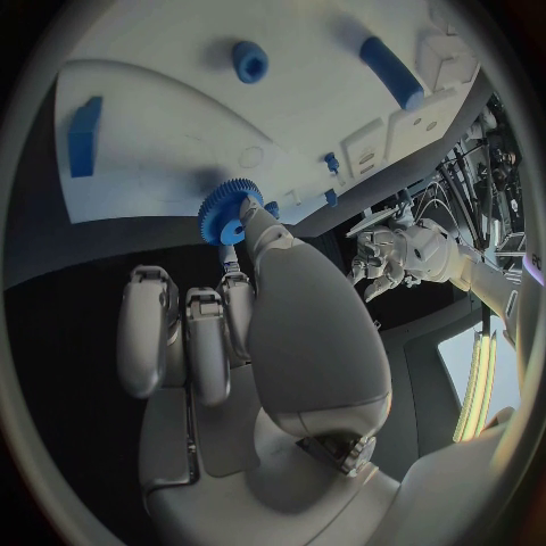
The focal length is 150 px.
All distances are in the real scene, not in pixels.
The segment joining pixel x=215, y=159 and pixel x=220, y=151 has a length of 0.008 m.
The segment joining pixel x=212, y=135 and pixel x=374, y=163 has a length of 0.236 m.
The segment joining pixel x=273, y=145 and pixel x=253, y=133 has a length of 0.025 m.
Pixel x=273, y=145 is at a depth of 0.116 m.
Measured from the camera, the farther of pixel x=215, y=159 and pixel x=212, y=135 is pixel x=215, y=159.
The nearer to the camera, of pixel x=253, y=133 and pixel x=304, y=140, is pixel x=253, y=133.
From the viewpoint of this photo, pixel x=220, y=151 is 0.100 m away.
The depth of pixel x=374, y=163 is 0.183 m.
